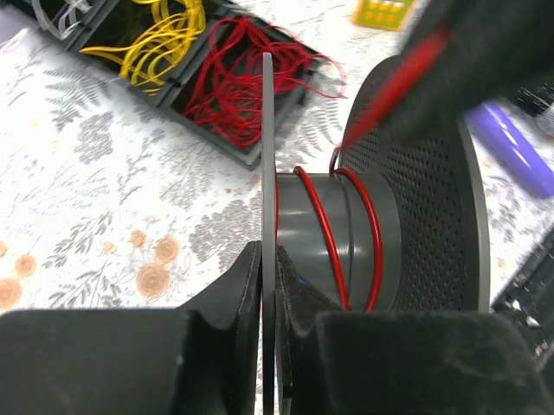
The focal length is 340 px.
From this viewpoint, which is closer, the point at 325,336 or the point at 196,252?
the point at 325,336

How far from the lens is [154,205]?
1.410 feet

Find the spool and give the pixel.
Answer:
(267, 173)

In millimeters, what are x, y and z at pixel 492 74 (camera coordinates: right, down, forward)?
(49, -30, 74)

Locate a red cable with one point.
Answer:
[329,235]

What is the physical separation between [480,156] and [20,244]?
0.602 m

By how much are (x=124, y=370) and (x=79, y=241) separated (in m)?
0.455

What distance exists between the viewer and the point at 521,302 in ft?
1.391

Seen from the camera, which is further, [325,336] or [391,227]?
[391,227]

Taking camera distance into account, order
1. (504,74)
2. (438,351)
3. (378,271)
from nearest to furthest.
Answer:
(438,351)
(504,74)
(378,271)

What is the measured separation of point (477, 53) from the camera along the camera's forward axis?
0.068m

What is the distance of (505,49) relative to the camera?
0.068m

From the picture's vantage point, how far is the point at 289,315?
0.074 metres

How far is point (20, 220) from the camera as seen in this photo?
42.6 cm

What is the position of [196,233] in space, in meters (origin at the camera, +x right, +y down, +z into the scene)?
(-0.092, 0.029, 0.426)

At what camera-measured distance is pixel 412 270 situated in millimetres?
139

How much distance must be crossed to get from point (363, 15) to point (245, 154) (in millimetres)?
262

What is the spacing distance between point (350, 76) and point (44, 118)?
1.340ft

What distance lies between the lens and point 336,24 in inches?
18.18
